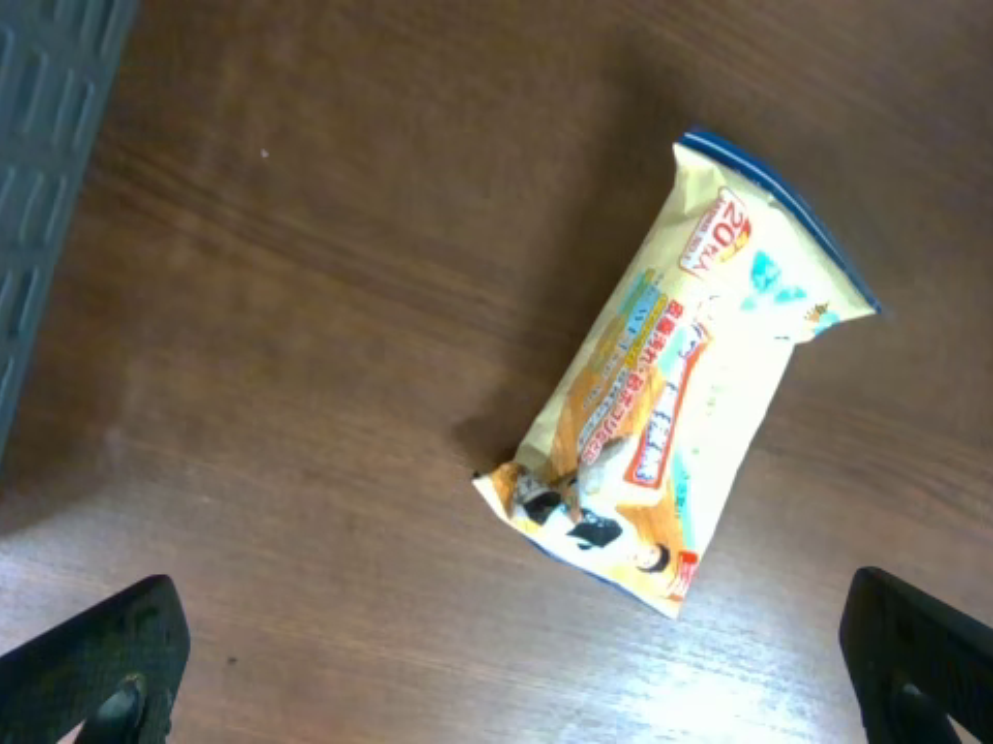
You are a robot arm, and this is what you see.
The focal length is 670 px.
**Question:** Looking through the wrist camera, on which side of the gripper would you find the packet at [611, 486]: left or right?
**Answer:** right

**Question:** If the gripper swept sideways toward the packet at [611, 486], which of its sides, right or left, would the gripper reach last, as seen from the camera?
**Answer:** right

